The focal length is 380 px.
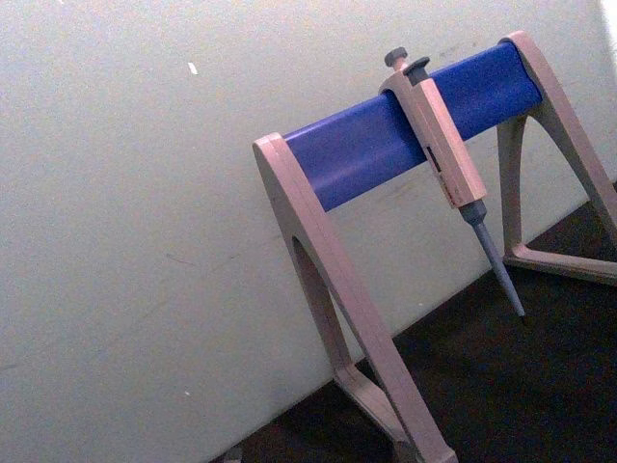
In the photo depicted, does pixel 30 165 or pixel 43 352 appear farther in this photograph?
pixel 43 352

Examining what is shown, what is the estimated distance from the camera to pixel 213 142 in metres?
0.357

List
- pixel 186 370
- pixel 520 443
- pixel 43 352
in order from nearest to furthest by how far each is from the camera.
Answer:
pixel 520 443, pixel 43 352, pixel 186 370

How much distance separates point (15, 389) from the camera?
0.343m

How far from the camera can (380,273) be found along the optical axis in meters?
0.438

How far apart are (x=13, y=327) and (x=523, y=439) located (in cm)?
40.2

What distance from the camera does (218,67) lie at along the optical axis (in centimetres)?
34.4

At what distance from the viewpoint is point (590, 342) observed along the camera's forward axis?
0.821 feet

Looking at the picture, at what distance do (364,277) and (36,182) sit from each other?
32.8 cm

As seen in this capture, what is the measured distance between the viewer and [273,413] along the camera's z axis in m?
0.434

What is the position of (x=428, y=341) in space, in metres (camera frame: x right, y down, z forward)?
(0.100, 0.098, 0.318)

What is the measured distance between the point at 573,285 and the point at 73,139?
0.428 meters

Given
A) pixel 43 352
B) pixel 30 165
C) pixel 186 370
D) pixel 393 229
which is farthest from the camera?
pixel 393 229

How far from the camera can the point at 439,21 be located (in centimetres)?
40.9

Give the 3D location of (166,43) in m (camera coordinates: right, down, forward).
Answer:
(-0.124, -0.157, 0.326)

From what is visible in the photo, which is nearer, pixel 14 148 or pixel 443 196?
pixel 14 148

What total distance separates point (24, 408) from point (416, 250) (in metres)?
0.428

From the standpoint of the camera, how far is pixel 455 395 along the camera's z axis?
259mm

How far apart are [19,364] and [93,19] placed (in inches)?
12.06

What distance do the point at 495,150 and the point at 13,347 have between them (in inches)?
21.47

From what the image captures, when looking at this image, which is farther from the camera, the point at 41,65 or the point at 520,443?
the point at 41,65

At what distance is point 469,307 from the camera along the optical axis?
1.102 feet

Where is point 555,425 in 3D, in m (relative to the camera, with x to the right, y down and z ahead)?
(0.140, 0.114, 0.214)
